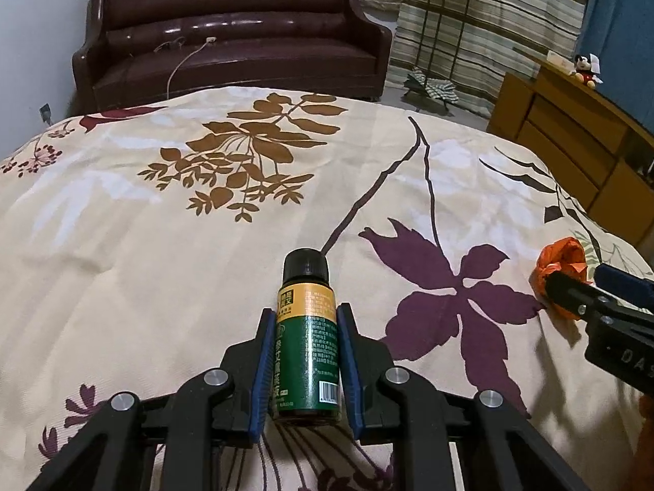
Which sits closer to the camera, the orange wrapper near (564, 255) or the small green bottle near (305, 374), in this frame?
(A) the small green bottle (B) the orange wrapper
(A)
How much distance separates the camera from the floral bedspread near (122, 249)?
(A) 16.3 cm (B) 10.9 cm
(A)
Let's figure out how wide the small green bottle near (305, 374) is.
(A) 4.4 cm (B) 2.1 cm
(B)
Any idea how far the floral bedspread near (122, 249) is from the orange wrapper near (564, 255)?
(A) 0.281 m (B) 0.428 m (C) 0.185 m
(A)
